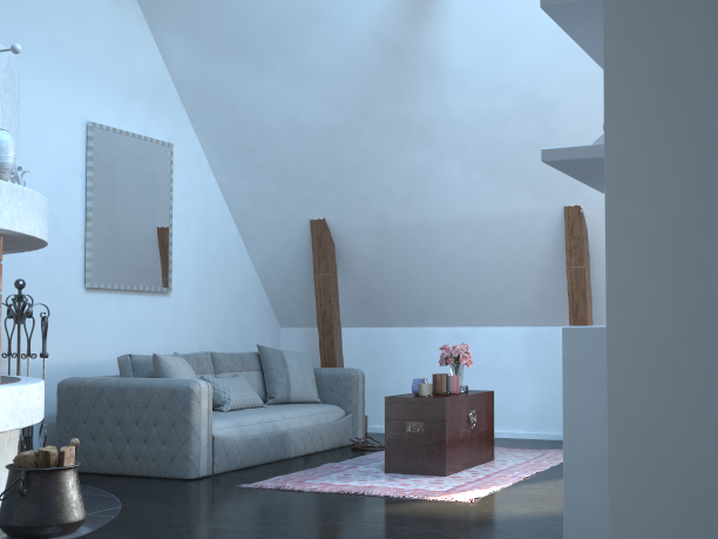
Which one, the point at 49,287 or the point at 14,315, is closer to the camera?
the point at 14,315

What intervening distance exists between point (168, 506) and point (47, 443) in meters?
2.02

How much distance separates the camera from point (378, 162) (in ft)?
27.2

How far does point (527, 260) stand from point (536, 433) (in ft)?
4.96

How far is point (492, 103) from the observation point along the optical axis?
7.58m

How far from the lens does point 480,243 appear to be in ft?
27.6

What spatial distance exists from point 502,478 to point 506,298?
2.59 metres

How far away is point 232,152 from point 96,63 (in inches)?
56.8

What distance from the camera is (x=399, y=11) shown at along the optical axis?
7385 mm

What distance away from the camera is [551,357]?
8692 millimetres

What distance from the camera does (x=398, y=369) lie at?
9325mm

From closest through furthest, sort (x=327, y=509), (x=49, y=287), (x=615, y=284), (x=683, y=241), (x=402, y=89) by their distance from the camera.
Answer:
1. (x=683, y=241)
2. (x=615, y=284)
3. (x=327, y=509)
4. (x=49, y=287)
5. (x=402, y=89)

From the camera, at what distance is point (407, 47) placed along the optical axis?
7.55 m

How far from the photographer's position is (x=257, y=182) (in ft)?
29.1

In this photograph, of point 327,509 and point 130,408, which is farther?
point 130,408

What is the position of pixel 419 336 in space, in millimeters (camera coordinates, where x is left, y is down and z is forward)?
(-541, 597, 9254)

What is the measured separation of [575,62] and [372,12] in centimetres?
149

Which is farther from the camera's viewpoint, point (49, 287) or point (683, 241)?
point (49, 287)

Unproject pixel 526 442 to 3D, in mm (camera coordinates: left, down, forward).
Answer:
(-1377, 1420, 8483)

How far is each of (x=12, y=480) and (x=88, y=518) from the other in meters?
0.58

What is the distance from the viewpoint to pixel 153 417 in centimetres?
654

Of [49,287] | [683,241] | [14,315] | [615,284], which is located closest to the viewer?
[683,241]

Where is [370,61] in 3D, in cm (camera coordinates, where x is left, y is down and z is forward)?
(-9, -154, 773)
